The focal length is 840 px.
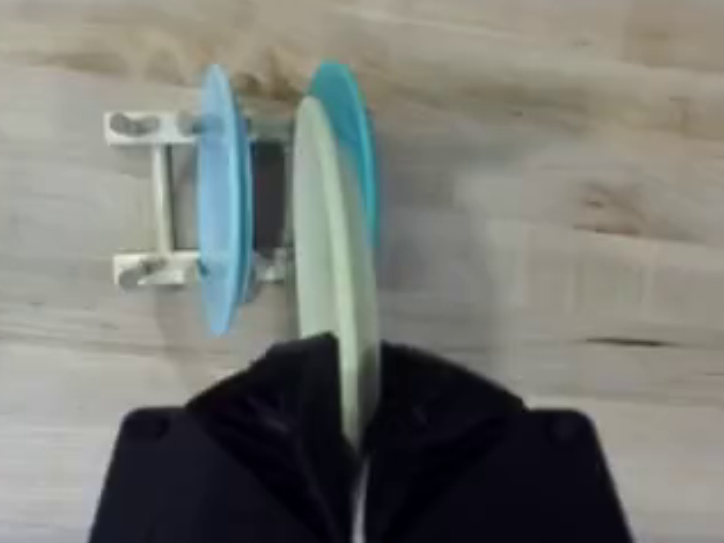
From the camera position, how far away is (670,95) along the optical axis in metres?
0.46

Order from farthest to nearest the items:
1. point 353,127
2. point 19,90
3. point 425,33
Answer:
1. point 425,33
2. point 19,90
3. point 353,127

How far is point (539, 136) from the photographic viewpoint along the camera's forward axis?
448 mm

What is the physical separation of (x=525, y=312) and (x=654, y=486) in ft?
0.43

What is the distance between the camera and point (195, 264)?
1.353 ft

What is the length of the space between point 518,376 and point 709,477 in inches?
5.23

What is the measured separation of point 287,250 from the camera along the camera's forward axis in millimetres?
417

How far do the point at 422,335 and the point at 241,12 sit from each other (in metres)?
0.19

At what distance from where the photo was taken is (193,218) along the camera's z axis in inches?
16.53

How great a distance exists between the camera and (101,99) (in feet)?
1.35

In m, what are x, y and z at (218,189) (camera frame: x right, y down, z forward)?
(-0.063, -0.036, 0.370)

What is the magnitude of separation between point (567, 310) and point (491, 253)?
0.178ft

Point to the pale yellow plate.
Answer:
(335, 244)

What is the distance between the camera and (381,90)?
433 mm

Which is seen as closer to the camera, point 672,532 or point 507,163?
point 507,163

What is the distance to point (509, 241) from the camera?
1.481 feet

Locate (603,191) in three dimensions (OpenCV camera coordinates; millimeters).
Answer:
(130, -43, 457)

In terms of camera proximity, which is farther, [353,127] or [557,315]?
[557,315]
